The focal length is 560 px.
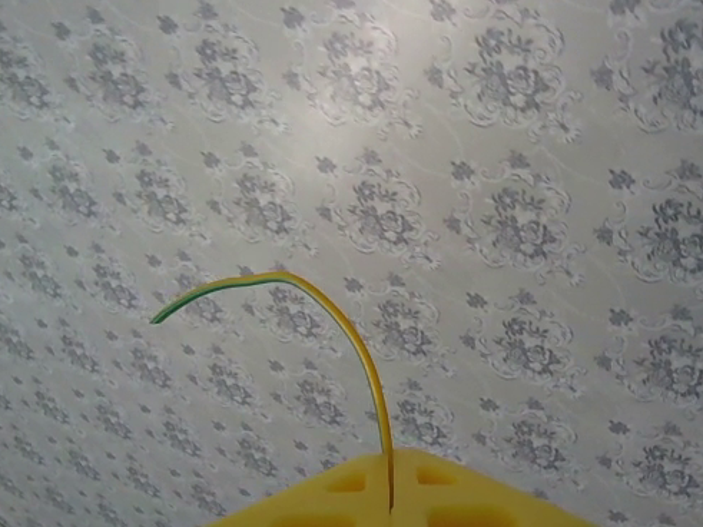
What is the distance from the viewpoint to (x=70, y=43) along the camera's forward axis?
388 mm

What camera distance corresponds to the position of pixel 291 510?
7.2 cm

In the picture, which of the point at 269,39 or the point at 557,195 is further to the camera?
the point at 269,39

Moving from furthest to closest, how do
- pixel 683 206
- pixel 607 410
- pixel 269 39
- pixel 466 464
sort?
pixel 466 464
pixel 607 410
pixel 269 39
pixel 683 206

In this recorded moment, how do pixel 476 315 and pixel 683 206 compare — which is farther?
pixel 476 315

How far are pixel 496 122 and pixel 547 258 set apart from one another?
8.7 cm

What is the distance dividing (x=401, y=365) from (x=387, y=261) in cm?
8.6

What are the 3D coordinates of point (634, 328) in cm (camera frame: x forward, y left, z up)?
(32.5, -17.0, -3.9)

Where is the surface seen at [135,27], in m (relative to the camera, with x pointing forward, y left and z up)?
(0.363, 0.137, 0.150)

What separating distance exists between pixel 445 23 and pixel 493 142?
0.221ft

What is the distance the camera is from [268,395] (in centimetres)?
48.1

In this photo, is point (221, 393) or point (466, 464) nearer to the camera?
point (466, 464)

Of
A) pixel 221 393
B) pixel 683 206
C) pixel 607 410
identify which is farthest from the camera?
pixel 221 393

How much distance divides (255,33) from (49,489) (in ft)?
2.19

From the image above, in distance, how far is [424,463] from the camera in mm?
85

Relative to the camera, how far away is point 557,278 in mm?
329

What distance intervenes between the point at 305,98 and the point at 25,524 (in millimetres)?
797

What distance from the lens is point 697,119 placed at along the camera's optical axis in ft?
0.86

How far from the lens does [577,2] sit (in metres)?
0.26

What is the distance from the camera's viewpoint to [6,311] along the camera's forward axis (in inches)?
22.61

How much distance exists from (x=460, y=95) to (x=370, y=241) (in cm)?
11.2

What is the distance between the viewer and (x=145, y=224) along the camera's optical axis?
44.2 centimetres

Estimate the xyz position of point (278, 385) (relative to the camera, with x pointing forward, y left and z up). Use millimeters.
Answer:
(471, 61, -102)
